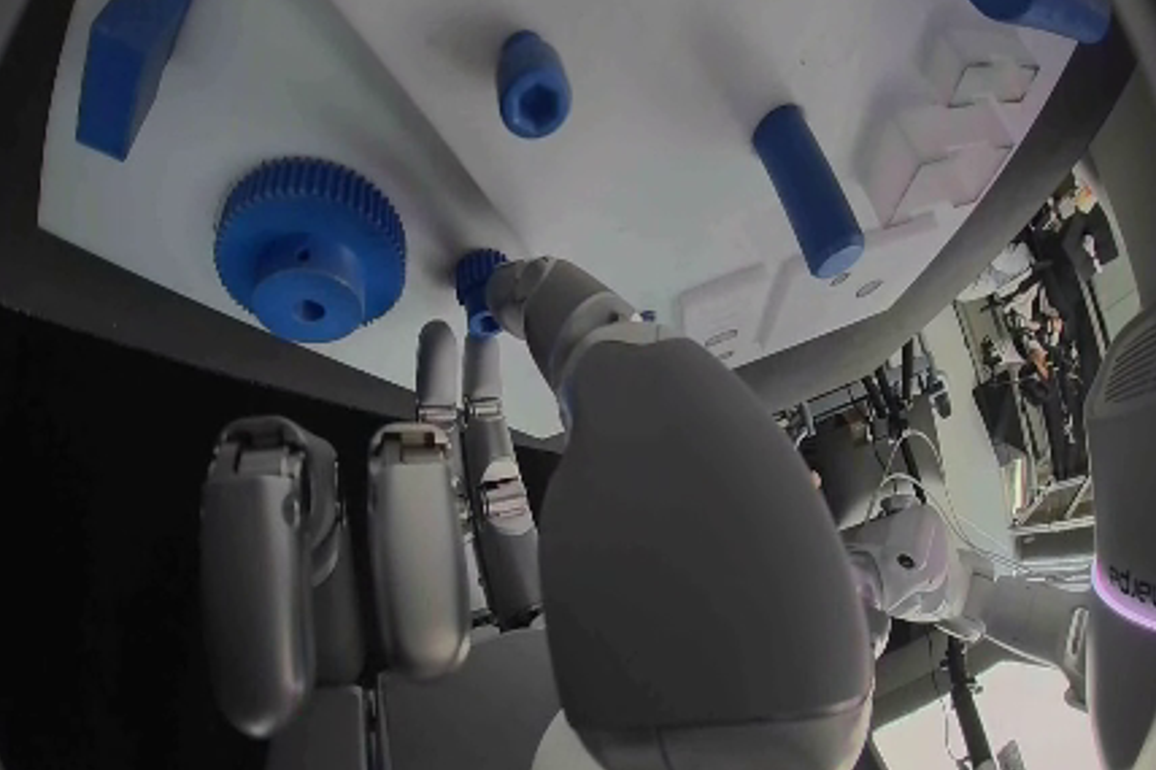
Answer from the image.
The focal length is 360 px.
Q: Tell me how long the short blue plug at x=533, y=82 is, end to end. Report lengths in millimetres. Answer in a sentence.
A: The object referred to as the short blue plug at x=533, y=82 is roughly 17 millimetres long.
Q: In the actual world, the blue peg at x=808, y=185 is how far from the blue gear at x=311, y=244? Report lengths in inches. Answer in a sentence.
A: From the blue peg at x=808, y=185 to the blue gear at x=311, y=244 it is 5.1 inches.
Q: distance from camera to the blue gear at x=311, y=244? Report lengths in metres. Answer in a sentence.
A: The blue gear at x=311, y=244 sits 0.081 metres from the camera.
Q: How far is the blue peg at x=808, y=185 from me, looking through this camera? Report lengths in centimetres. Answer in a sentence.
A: In this image, the depth of the blue peg at x=808, y=185 is roughly 7.2 centimetres.
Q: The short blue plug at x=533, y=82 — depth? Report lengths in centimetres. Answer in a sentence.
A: The short blue plug at x=533, y=82 has a depth from the camera of 5.1 centimetres.
